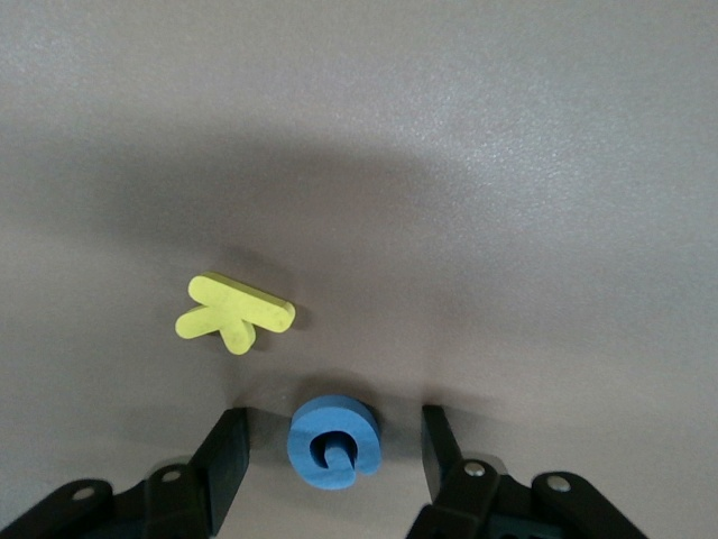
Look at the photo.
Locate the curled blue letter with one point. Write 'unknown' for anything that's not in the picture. column 333, row 441
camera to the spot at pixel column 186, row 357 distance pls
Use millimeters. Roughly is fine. 147
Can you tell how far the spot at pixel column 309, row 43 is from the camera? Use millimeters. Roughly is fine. 124
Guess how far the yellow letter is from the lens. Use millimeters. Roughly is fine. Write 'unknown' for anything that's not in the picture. 136
